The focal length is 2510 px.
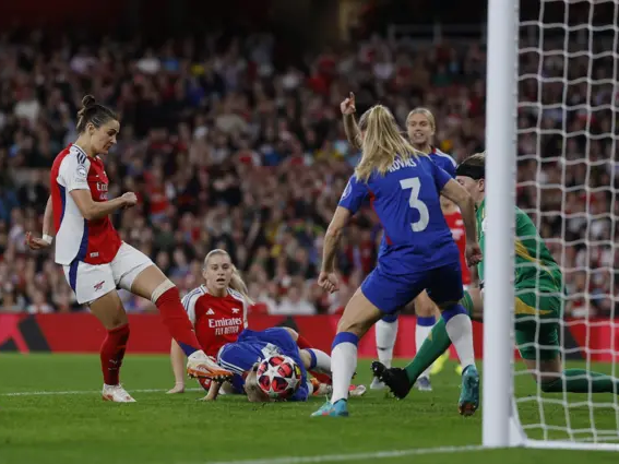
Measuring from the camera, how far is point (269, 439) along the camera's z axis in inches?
527

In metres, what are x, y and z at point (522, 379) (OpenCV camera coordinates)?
(1.99, 1.38, 23.43)

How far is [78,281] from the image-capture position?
1838cm

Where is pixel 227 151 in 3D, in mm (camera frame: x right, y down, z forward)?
(-1481, -1462, 45349)

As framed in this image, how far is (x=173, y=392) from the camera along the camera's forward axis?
20.7 m

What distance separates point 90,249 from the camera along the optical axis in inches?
725

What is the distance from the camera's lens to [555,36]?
160ft

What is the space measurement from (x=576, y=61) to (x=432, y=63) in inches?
155

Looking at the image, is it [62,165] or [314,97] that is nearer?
[62,165]

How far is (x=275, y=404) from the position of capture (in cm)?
1824

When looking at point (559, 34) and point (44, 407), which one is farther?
point (559, 34)

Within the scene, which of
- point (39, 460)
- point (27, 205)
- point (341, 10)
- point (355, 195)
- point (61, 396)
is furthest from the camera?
point (341, 10)

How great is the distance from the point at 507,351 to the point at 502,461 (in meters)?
1.37

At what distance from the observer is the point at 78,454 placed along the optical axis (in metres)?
12.1

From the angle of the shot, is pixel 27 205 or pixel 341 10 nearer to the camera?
pixel 27 205

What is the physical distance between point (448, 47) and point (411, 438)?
118ft

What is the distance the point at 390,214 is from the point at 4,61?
34164mm

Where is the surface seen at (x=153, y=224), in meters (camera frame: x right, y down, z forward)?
(-2.61, -0.13, 41.95)

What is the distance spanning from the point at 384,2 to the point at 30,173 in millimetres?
10687

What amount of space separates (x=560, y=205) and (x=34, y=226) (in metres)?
10.1

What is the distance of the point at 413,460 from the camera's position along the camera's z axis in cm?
1169

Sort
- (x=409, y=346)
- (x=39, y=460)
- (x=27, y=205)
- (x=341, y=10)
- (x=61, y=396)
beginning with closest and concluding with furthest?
(x=39, y=460) < (x=61, y=396) < (x=409, y=346) < (x=27, y=205) < (x=341, y=10)

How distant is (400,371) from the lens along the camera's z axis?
18232 millimetres
